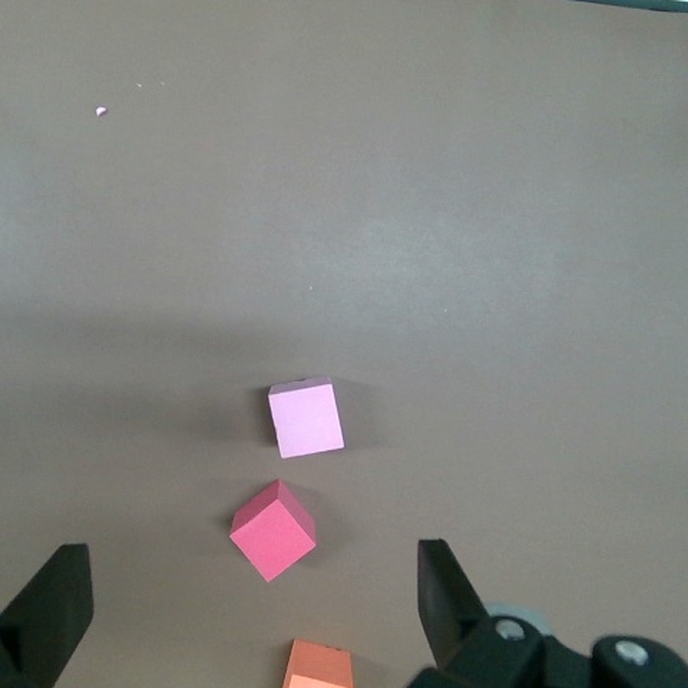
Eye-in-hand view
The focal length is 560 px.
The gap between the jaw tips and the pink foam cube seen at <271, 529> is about 37 cm.
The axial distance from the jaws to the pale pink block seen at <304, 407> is 34 cm.
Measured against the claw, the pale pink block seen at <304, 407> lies right.
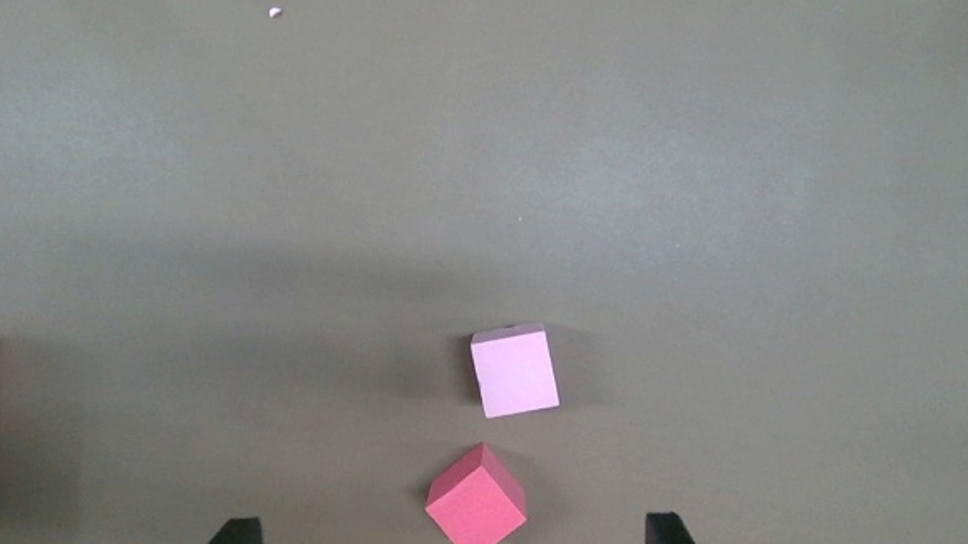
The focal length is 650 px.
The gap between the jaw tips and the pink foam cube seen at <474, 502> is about 37 cm.
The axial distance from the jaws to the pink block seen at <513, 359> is 34 cm.
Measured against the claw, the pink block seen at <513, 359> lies right.
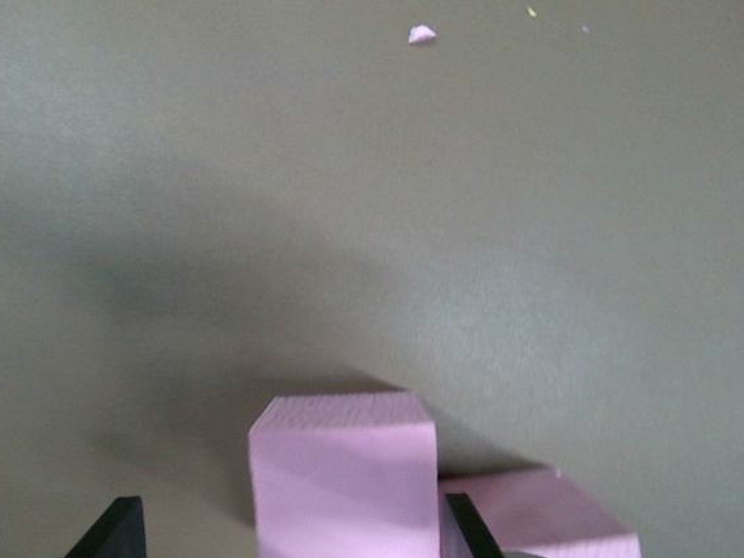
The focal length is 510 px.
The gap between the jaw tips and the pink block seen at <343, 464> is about 2 cm.
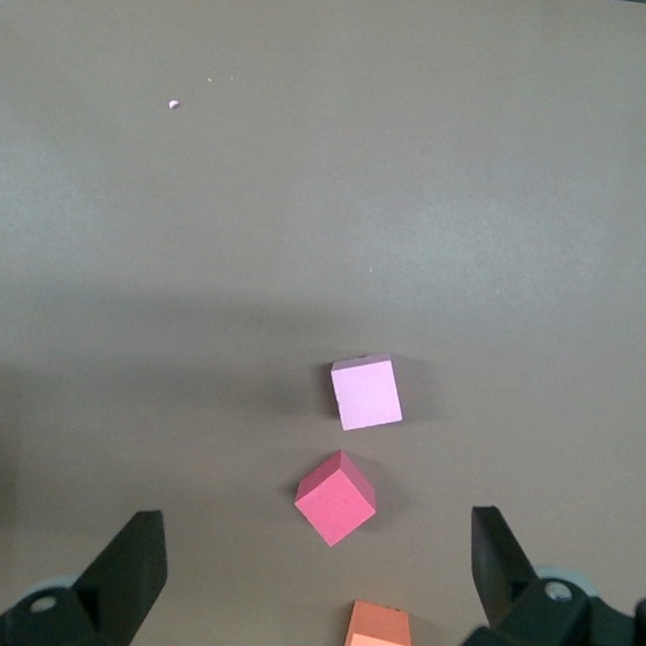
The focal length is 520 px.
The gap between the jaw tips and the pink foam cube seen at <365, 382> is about 34 cm.
